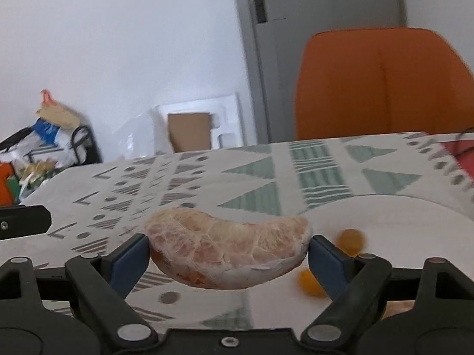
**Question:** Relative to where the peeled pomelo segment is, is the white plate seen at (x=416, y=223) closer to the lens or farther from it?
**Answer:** farther

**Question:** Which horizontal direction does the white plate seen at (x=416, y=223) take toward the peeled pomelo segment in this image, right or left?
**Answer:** left

